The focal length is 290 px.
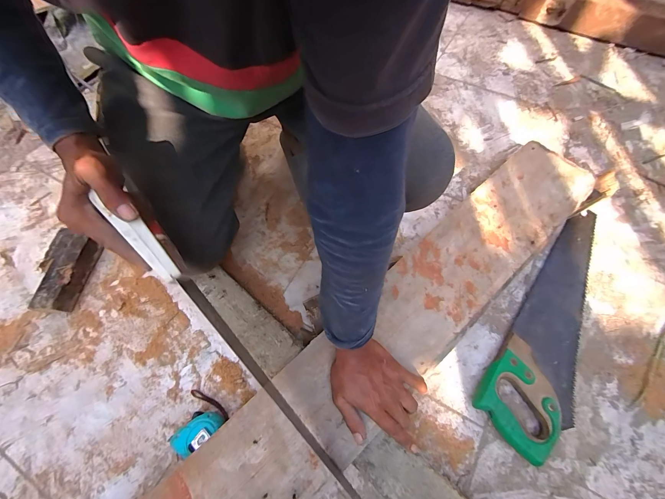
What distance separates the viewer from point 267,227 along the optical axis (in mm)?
621

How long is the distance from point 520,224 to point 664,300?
1.008ft

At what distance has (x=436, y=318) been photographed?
1.518ft

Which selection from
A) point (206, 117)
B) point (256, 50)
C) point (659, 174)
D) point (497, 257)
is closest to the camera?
point (256, 50)

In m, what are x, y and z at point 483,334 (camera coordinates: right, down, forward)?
(0.271, 0.151, 0.519)

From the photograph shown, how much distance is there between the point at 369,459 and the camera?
396mm

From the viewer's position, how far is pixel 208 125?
460mm

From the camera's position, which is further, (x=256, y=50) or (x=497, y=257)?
(x=497, y=257)

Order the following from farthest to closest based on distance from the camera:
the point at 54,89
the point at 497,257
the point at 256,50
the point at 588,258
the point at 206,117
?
the point at 588,258
the point at 497,257
the point at 206,117
the point at 54,89
the point at 256,50

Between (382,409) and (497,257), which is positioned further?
(497,257)

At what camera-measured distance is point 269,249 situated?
599 mm

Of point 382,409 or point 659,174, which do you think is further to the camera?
point 659,174

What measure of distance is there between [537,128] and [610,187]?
0.816 feet

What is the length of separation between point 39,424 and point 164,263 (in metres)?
0.432

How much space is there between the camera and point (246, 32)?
194 mm

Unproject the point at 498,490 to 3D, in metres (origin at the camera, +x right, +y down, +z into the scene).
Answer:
(0.241, 0.350, 0.420)

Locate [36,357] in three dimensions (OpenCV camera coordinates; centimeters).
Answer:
(-52.6, 19.2, 51.5)

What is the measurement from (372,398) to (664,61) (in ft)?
4.314

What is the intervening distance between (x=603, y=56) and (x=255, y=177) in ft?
3.682

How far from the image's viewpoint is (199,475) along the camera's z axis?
379 mm

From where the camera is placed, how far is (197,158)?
0.444 m

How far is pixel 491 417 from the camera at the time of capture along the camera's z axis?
1.466ft

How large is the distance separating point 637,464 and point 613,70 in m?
1.031
